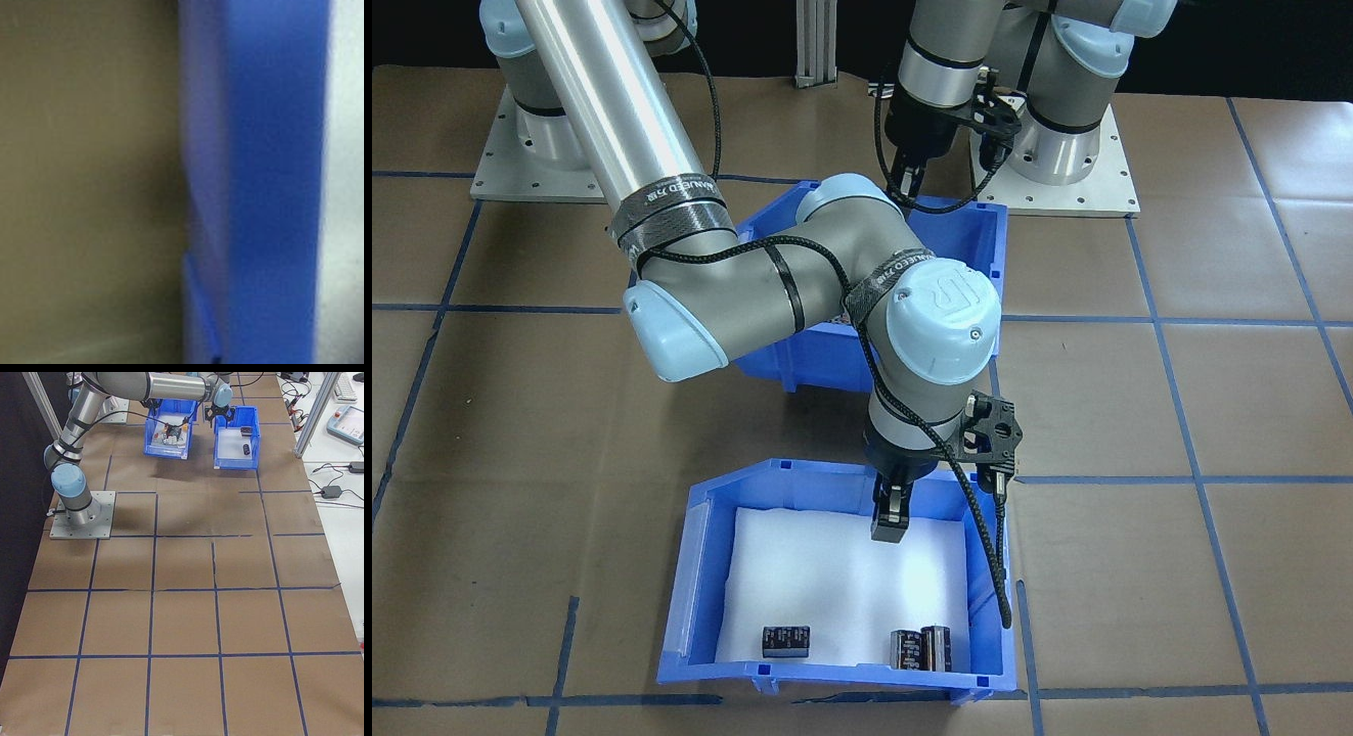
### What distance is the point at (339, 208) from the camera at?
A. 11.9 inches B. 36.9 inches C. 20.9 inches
A. 11.9 inches

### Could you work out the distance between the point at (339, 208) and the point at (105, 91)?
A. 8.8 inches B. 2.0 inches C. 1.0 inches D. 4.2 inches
D. 4.2 inches

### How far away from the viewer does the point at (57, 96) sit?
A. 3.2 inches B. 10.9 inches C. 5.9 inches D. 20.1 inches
B. 10.9 inches

